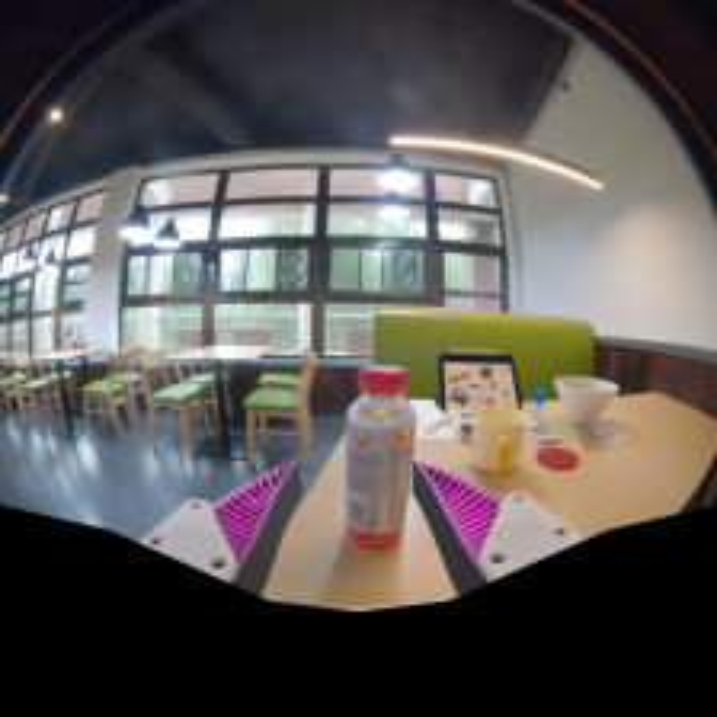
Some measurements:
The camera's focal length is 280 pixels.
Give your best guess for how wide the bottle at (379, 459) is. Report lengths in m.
0.055 m.

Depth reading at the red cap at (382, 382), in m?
0.228 m.

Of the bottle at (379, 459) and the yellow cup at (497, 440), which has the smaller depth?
The bottle.

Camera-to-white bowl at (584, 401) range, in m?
0.481 m.

